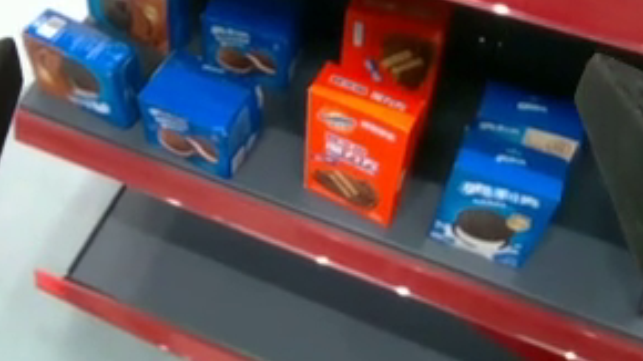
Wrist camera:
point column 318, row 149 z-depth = 76.6 cm
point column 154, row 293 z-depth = 119.7 cm
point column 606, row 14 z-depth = 45.0 cm
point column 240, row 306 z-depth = 119.5 cm
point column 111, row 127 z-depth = 86.8 cm
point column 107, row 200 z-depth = 131.3 cm
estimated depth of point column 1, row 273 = 125.2 cm
